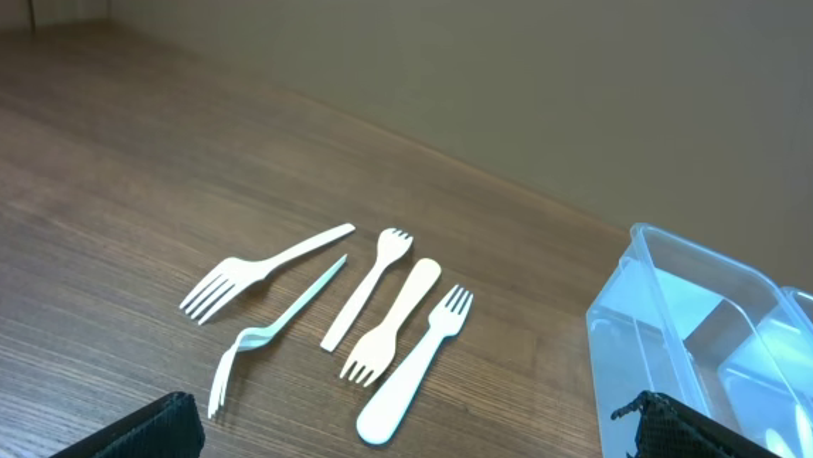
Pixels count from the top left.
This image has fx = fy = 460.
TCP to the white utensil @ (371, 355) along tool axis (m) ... 0.177
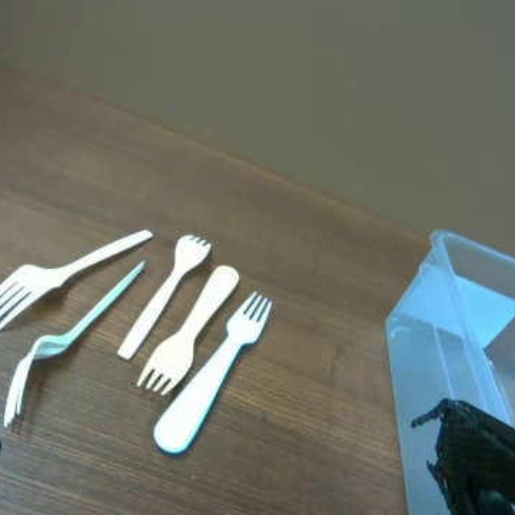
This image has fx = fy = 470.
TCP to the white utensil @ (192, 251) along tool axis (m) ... 0.301
